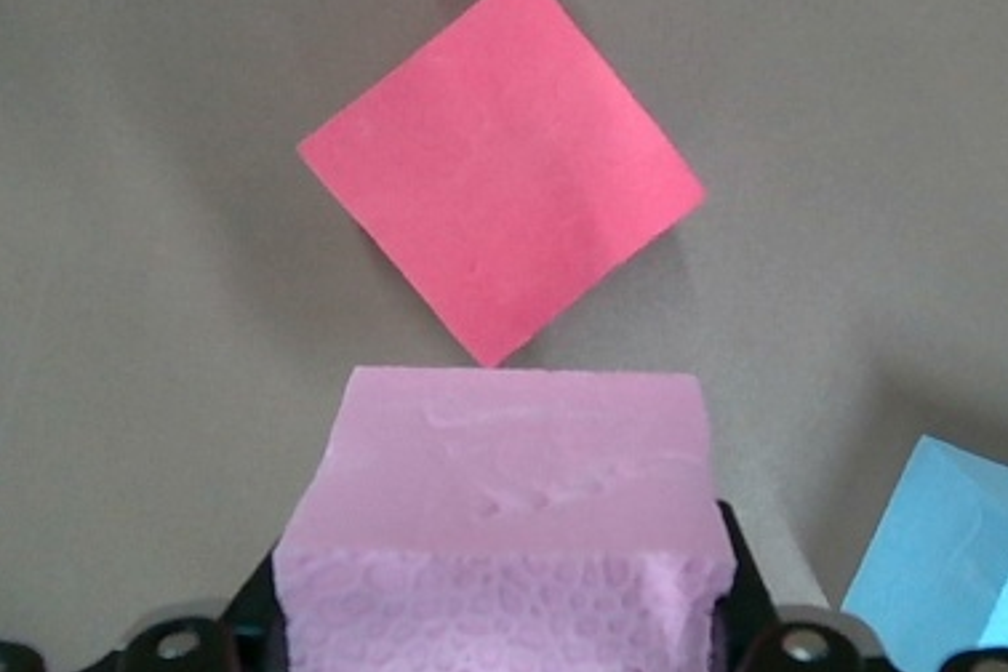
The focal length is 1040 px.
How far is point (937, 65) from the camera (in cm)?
27.6
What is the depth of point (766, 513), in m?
0.289
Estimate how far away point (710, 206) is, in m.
0.276
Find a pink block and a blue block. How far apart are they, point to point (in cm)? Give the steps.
Pink block: at (500, 161), depth ~ 21.0 cm
Blue block: at (985, 558), depth ~ 24.4 cm
Offset in the image plane ~ 14.6 cm
Depth offset = 24.4 - 21.0 = 3.4 cm
Total distance = sqrt(offset in the image plane**2 + depth offset**2) = sqrt(14.6**2 + 3.4**2) = 15.0 cm
